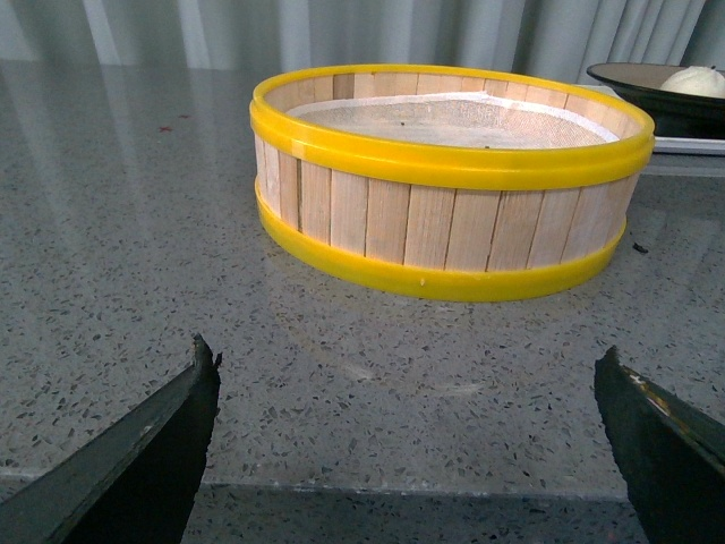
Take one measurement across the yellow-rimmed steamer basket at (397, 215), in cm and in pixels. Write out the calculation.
Real size: about 17.8 cm
Opposite edges: (258, 167), (629, 198)
Size in pixels = sqrt((629 - 258)^2 + (198 - 167)^2) = 372 px
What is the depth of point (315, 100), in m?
0.324
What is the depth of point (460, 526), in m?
0.125
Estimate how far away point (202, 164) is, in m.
0.337
